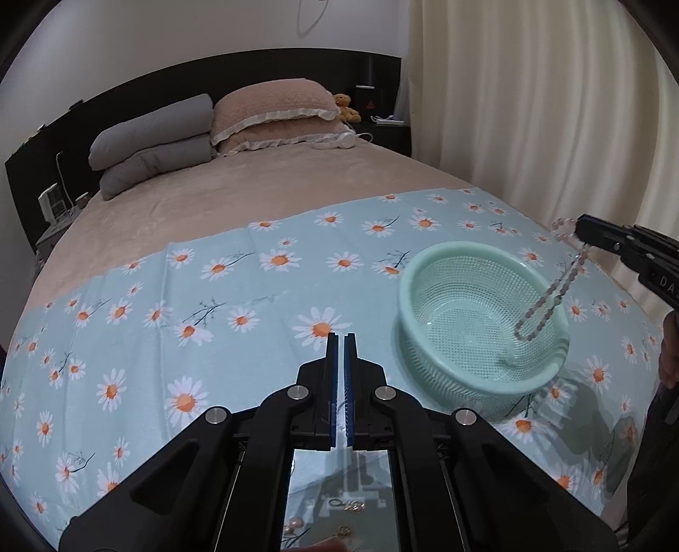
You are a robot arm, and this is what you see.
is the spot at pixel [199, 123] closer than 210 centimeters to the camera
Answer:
yes
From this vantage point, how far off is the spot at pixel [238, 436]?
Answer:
6.2 centimeters
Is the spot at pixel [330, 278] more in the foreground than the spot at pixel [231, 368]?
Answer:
no
